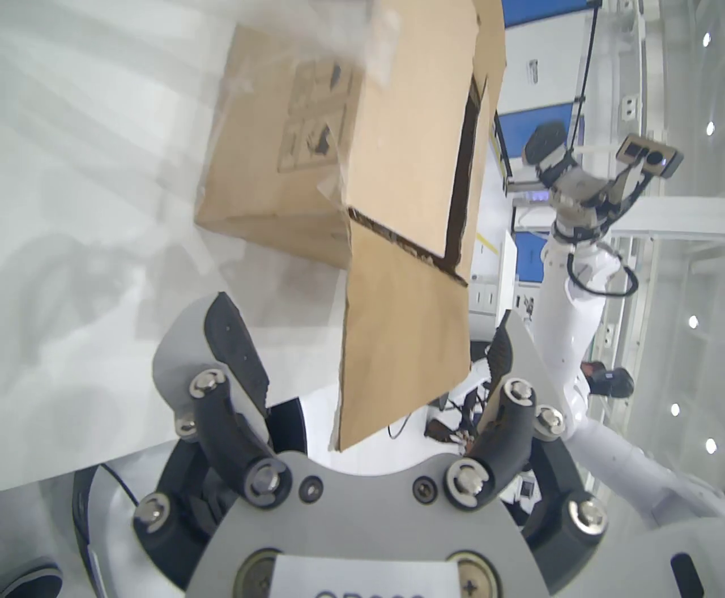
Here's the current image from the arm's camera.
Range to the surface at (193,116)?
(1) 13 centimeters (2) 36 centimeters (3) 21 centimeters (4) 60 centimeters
3
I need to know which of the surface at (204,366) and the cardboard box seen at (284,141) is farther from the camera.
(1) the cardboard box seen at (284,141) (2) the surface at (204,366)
1
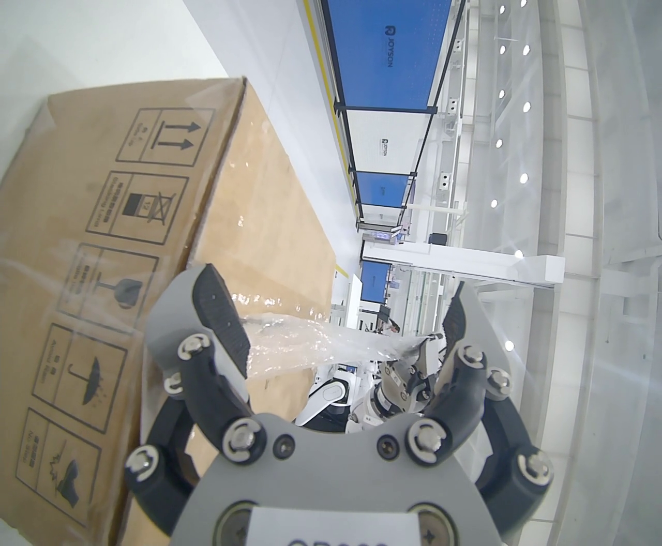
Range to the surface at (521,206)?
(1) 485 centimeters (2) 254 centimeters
1
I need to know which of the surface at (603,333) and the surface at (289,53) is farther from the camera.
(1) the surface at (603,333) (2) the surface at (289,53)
1
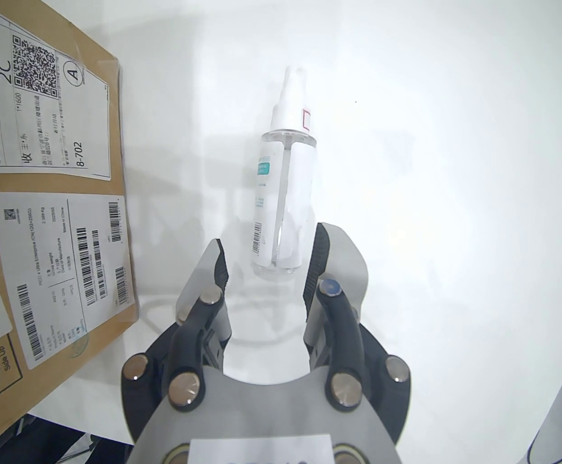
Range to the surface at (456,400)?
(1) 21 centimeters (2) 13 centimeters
1
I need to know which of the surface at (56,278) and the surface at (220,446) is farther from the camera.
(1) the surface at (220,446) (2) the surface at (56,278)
2
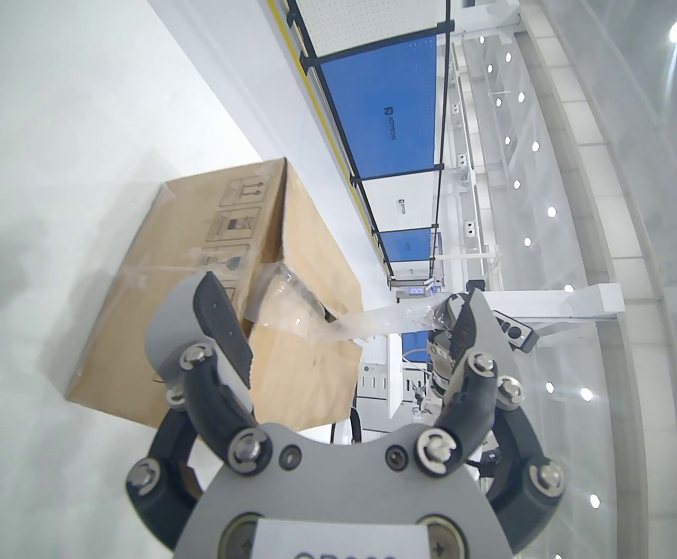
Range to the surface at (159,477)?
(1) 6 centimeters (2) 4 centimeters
1
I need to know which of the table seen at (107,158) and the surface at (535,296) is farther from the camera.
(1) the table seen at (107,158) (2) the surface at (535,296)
2
